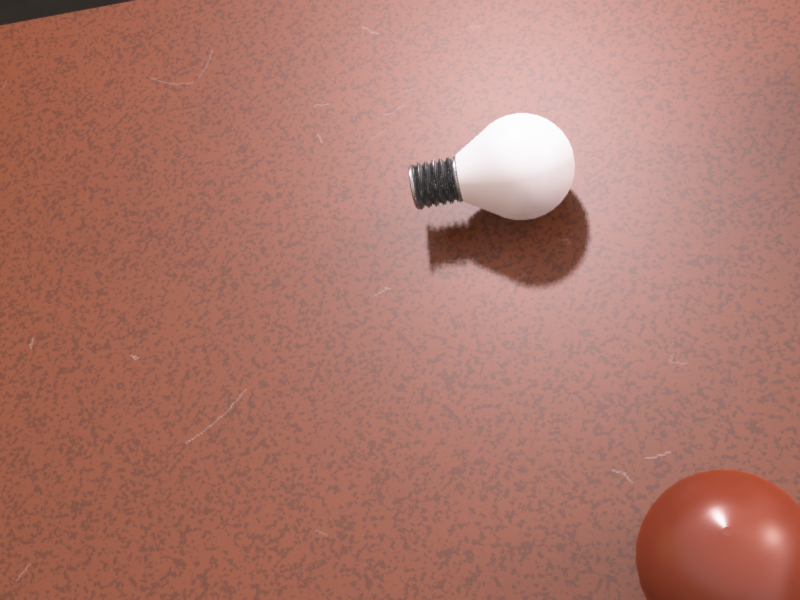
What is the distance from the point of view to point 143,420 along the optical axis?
1.083 ft

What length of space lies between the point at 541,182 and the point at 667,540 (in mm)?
110

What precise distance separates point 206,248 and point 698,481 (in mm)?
176

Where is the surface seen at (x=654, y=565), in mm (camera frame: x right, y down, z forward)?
(55, 57, 243)

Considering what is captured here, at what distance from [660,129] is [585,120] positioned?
0.075 ft

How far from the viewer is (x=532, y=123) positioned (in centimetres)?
31.4

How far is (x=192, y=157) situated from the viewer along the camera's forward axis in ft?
1.236

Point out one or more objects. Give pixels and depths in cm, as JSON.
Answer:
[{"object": "bulb", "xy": [502, 170], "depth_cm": 31.1}]

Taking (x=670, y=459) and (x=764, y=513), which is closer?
(x=764, y=513)

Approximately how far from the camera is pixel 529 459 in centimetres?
29.6

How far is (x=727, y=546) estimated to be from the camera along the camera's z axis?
0.234 m

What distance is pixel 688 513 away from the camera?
241mm

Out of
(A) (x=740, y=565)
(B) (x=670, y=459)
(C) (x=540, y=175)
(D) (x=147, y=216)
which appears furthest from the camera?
(D) (x=147, y=216)

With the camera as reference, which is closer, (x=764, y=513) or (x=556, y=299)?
(x=764, y=513)

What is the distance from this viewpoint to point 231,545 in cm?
30.4

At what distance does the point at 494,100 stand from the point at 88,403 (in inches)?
6.16

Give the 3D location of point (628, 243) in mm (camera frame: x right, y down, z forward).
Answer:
(65, -16, 321)

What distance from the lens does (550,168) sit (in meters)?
0.311
